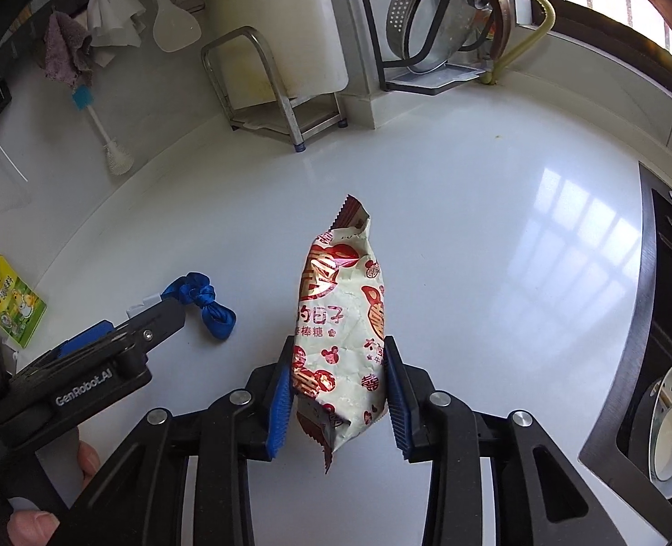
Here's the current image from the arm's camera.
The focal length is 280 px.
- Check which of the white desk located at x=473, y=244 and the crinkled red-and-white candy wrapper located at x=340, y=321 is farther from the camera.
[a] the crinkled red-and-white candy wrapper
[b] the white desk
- b
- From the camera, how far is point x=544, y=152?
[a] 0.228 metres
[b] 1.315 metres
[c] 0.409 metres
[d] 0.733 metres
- a
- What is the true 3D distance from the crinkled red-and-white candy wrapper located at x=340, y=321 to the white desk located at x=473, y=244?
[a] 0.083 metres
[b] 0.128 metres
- b
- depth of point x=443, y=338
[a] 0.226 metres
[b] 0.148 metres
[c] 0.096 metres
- b
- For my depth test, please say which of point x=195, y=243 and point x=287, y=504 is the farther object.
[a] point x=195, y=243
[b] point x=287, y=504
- a
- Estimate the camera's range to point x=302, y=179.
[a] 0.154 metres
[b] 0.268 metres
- b
